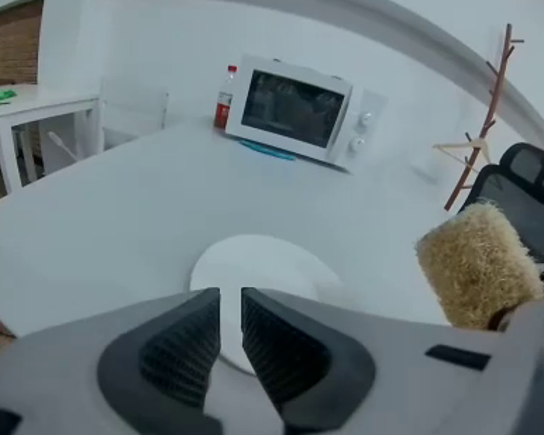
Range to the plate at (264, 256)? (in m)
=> 0.24 meters
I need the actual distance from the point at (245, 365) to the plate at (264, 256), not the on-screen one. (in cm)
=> 12 centimeters
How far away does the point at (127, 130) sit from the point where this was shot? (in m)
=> 0.76 meters
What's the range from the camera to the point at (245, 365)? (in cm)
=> 14 centimeters
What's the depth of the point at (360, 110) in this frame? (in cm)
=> 55 centimeters
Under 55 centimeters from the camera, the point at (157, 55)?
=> no
